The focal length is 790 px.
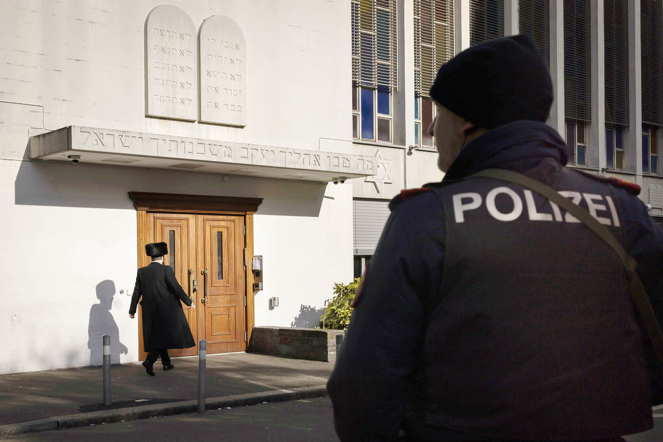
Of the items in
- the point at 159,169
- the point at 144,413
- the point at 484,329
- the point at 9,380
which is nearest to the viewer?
the point at 484,329

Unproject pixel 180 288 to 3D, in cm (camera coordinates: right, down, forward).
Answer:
(-231, 103, 1206)

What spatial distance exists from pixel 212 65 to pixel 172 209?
2.71 m

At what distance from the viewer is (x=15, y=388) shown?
34.3 feet

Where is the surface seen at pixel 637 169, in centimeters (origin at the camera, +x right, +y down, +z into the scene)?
(915, -156, 2358)

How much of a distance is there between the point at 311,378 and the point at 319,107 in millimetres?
6295

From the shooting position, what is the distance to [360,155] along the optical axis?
14.8 metres

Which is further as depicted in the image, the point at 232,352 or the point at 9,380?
the point at 232,352

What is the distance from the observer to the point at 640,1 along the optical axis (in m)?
24.2

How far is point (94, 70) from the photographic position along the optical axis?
12.8m

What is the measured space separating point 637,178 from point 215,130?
14.6 meters

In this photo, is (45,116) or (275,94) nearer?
(45,116)

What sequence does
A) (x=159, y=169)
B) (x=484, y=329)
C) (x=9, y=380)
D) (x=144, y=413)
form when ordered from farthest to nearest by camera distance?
(x=159, y=169) → (x=9, y=380) → (x=144, y=413) → (x=484, y=329)

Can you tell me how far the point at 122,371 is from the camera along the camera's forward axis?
12.1 m

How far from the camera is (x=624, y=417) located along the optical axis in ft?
5.05

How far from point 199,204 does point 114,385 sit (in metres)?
4.28

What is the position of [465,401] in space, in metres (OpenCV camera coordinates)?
(0.25, 0.34, 1.49)

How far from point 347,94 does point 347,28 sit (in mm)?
1395

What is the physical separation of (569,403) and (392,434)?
342 mm

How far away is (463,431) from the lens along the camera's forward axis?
1.48 metres

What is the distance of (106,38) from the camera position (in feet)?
42.6

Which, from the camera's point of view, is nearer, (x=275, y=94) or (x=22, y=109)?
(x=22, y=109)

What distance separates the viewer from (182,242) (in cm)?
1401
